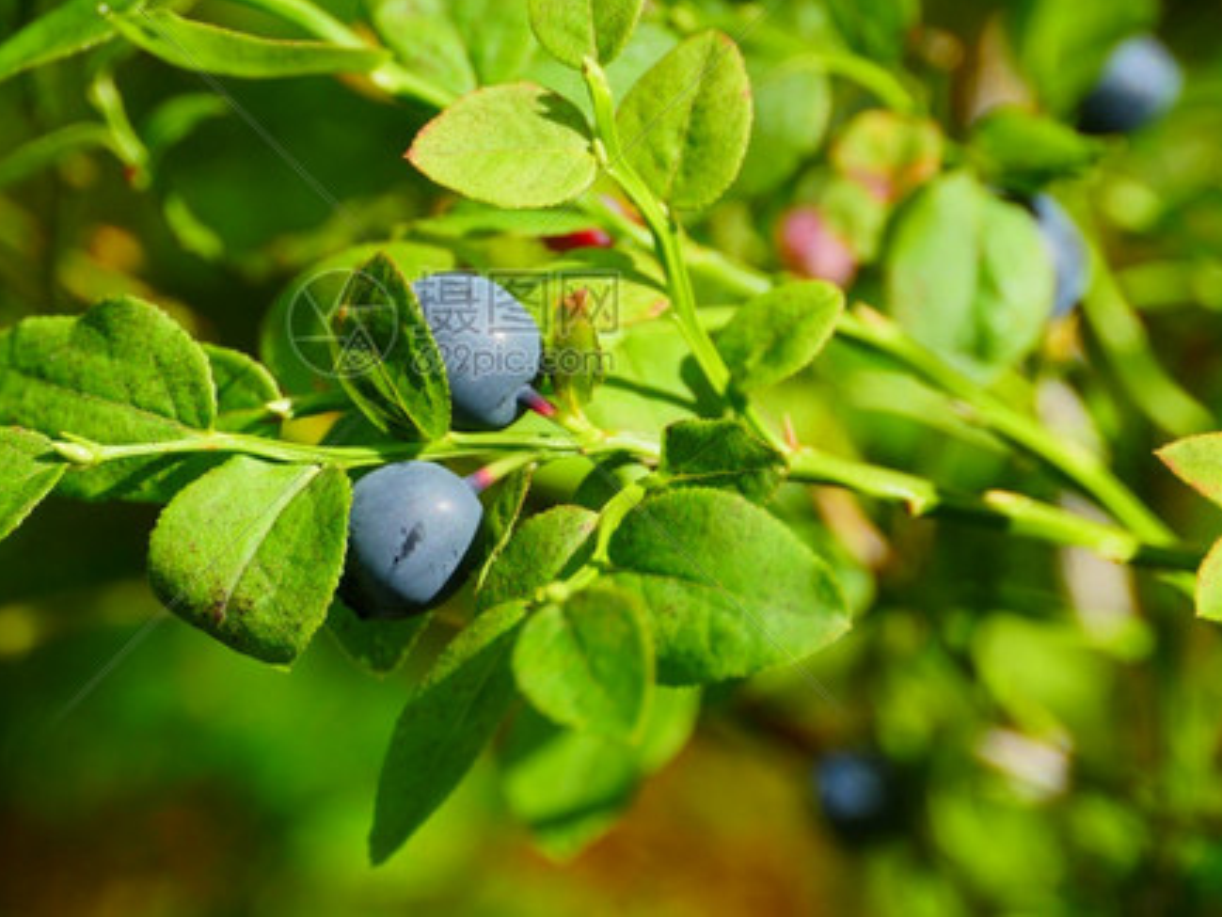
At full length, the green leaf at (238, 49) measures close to 13 mm.
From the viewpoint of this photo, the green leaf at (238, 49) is 117 mm away.
